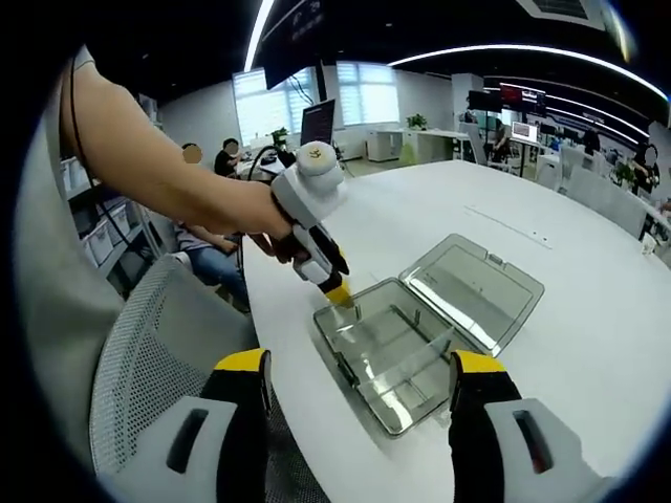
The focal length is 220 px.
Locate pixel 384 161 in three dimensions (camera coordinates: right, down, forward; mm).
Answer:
(651, -1967, 4322)

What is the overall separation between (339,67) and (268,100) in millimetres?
1636

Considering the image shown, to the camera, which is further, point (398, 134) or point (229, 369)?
point (398, 134)

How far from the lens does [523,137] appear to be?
1.779 meters

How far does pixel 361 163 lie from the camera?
4.295m

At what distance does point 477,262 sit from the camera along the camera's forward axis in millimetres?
266

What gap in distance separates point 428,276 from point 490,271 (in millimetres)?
86

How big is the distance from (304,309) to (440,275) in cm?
20.0

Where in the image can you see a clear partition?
[414, 362]

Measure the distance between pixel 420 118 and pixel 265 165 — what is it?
3.816m

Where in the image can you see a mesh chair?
[147,356]

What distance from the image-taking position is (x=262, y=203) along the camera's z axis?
20.6 centimetres

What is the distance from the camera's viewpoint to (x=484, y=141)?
3.144m

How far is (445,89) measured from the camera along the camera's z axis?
4418mm

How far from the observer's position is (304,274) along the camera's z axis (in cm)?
23.7

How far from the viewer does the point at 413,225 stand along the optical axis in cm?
49.3

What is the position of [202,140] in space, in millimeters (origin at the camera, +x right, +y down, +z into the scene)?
(-2639, -2015, 2825)

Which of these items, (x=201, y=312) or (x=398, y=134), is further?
(x=398, y=134)

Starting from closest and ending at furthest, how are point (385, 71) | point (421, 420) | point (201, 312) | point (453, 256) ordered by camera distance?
1. point (421, 420)
2. point (201, 312)
3. point (453, 256)
4. point (385, 71)
